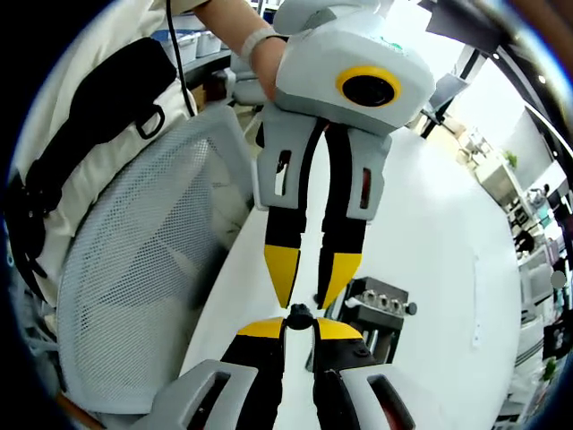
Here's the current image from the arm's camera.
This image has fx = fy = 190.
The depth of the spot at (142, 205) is 16.9 centimeters.
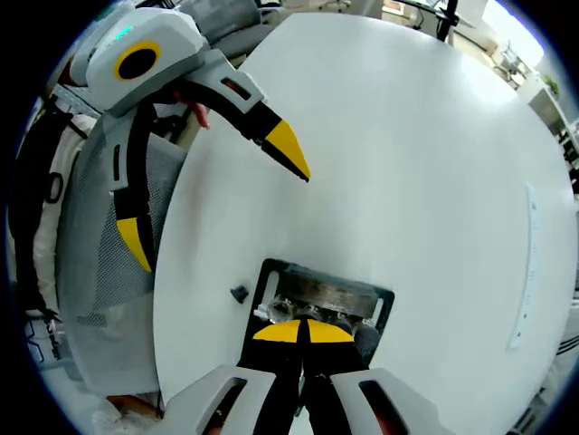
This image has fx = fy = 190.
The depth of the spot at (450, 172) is 18.2 centimeters.
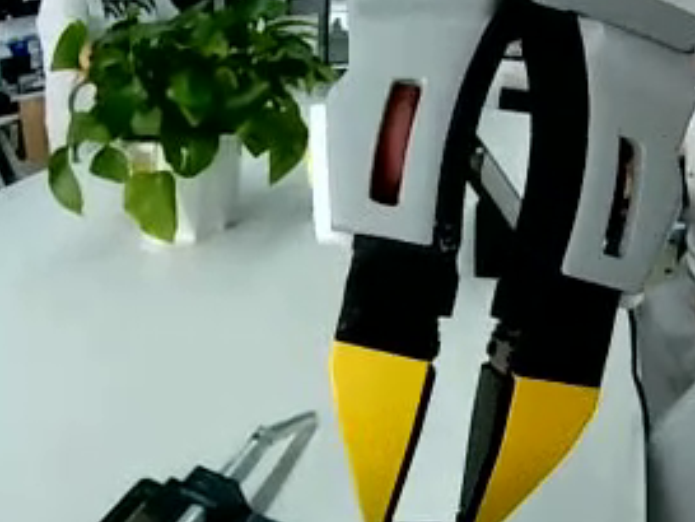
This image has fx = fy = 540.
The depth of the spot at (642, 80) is 10.1 centimeters.
